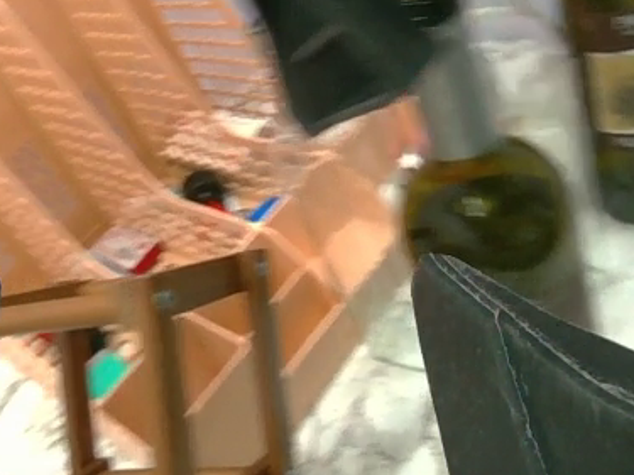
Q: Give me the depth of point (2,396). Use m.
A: 0.610
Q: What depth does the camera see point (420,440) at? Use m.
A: 0.461
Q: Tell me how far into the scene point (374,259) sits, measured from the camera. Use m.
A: 0.525
